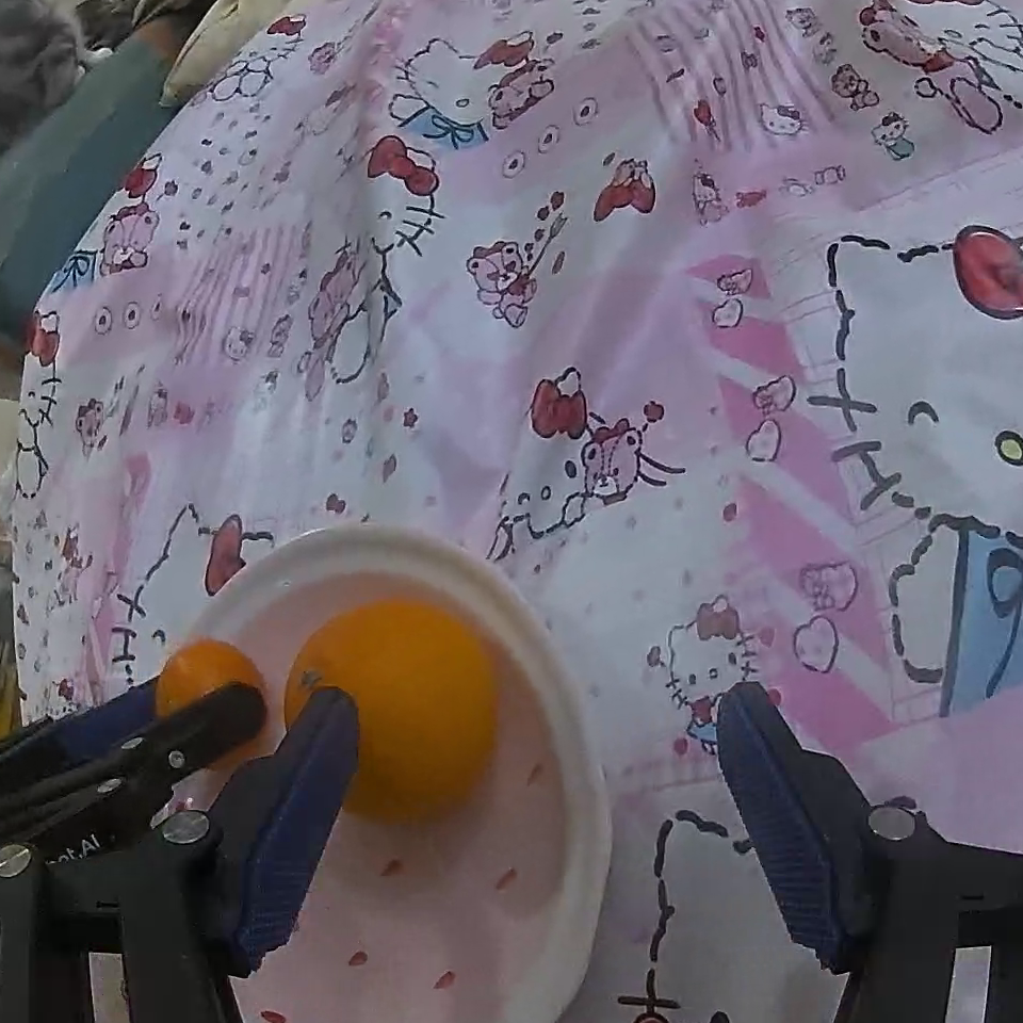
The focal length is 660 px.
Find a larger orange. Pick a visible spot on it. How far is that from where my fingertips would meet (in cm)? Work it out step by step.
Where the fingertips would meet: at (543, 711), depth ~ 12.9 cm
Larger orange: at (413, 703), depth ~ 16.0 cm
Forward = object depth - fingertip depth = 16.0 - 12.9 = 3.1 cm
Right of the fingertips ~ -3.2 cm
Down from the fingertips ~ 0.7 cm
Straight-line distance = sqrt(forward**2 + right**2 + down**2) = sqrt(3.1**2 + (-3.2)**2 + 0.7**2) = 4.5 cm
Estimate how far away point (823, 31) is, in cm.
20.5
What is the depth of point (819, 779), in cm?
8.4
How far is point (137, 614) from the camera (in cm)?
27.3
